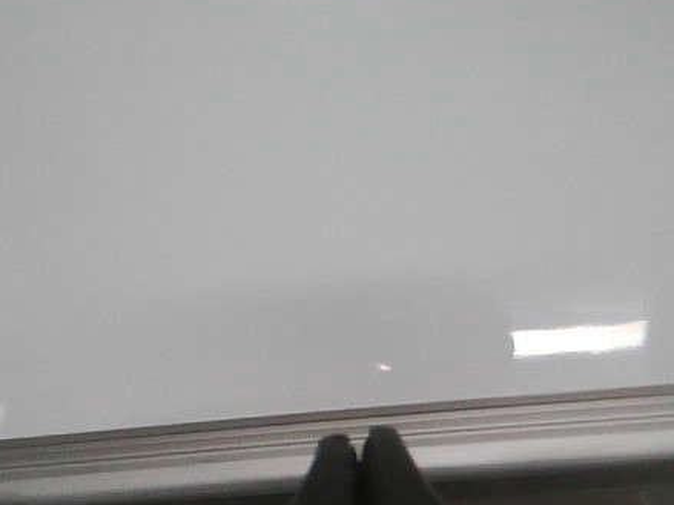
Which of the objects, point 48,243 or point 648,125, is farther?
point 48,243

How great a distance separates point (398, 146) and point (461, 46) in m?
0.033

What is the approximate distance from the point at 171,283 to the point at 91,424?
4.7 cm

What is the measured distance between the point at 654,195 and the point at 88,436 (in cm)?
17.1

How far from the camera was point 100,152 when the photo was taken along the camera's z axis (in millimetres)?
224

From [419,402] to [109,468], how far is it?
3.51 inches

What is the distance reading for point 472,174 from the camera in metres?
0.208

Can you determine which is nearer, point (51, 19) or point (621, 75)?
point (621, 75)

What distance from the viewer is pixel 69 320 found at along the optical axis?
0.723ft

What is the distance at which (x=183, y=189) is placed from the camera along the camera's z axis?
0.719 feet

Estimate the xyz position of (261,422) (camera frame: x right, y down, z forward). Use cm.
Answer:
(-2.1, 4.8, 21.1)

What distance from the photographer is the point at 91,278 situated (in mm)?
220

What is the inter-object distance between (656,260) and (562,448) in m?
0.056

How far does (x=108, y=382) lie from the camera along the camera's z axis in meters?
0.218

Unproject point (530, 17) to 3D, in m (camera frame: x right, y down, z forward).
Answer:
(0.053, -0.065, 0.210)

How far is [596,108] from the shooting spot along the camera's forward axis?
8.05 inches

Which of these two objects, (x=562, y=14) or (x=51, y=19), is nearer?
(x=562, y=14)

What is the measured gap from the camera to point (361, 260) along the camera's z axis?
210mm

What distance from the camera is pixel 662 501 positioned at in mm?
219

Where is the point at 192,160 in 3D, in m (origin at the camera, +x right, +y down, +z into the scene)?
(-0.041, -0.026, 0.220)

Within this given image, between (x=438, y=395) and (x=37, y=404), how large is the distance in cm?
11.5
